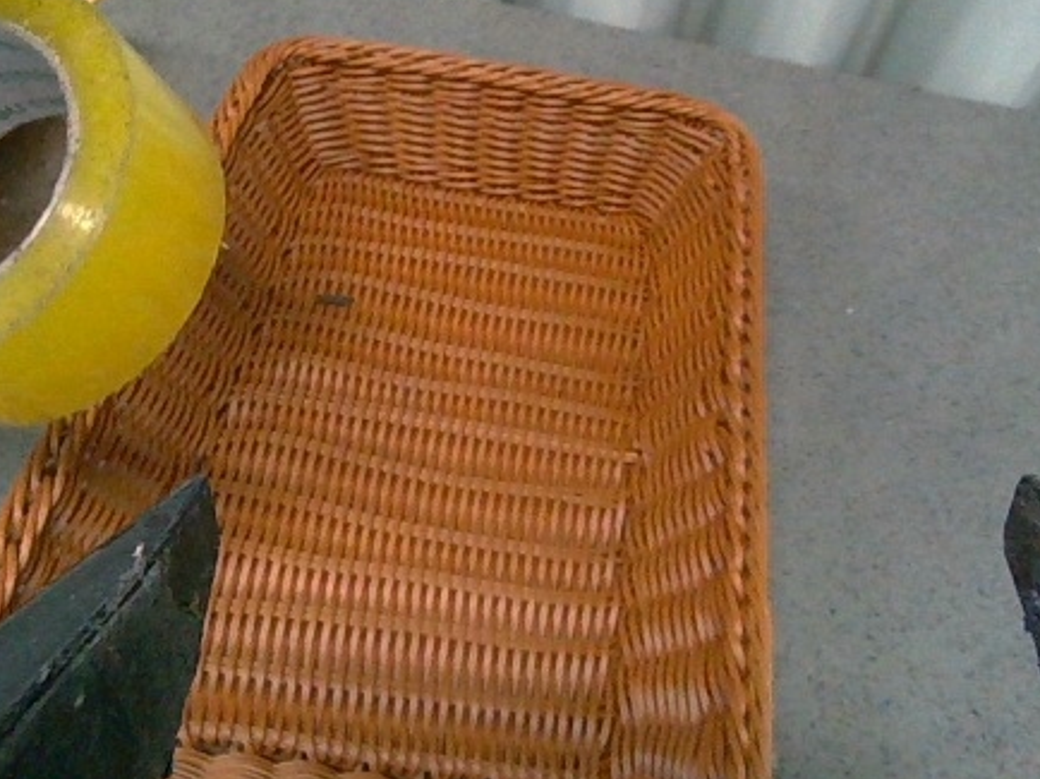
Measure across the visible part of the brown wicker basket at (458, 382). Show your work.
Actual span ≈ 24.4 cm
Edges: (39, 443), (763, 443)
Span in pixels = 763 − 39 = 724 px
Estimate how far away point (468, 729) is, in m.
0.32
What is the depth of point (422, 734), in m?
0.31
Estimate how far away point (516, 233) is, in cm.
46.2
